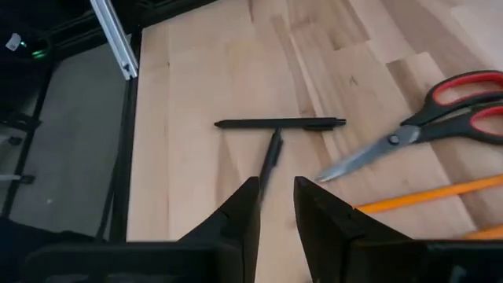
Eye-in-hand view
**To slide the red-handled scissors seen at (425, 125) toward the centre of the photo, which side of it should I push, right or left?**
right

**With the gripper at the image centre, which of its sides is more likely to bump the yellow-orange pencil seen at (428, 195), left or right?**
right

